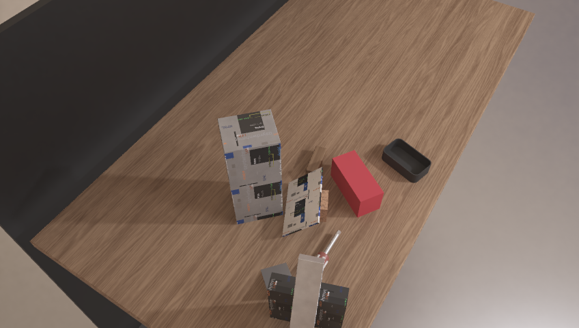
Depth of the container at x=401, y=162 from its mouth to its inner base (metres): 0.027
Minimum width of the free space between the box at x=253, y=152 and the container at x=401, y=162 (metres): 0.261
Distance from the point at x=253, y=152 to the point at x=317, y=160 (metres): 0.284
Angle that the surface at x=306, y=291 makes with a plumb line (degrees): 28
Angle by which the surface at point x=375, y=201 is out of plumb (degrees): 0
